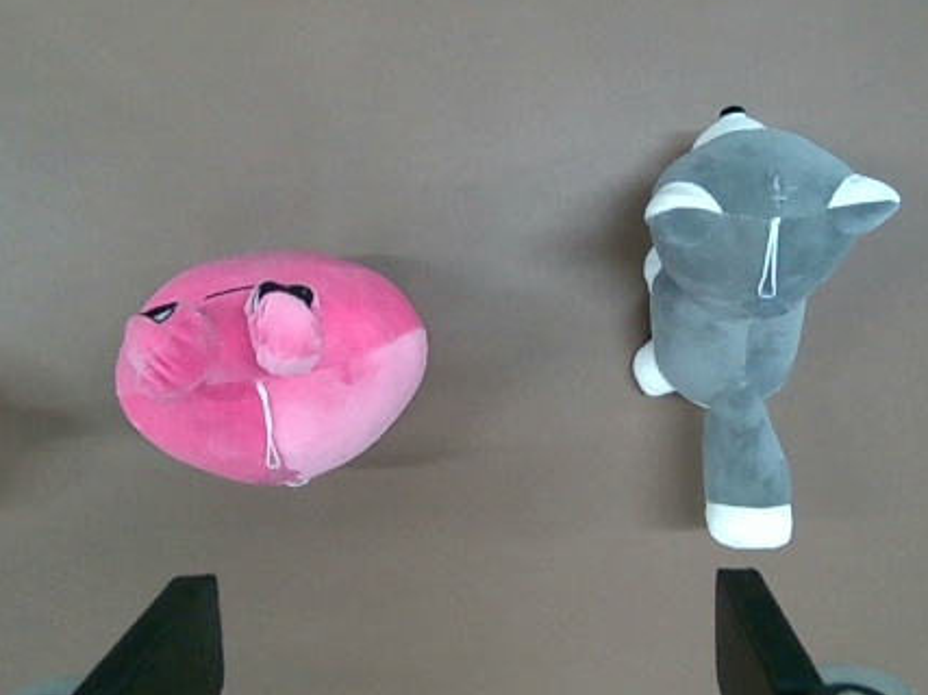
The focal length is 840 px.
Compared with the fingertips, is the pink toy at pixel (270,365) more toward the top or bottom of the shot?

top

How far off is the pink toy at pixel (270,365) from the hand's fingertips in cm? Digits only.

29.7

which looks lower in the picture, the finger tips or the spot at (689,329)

the finger tips

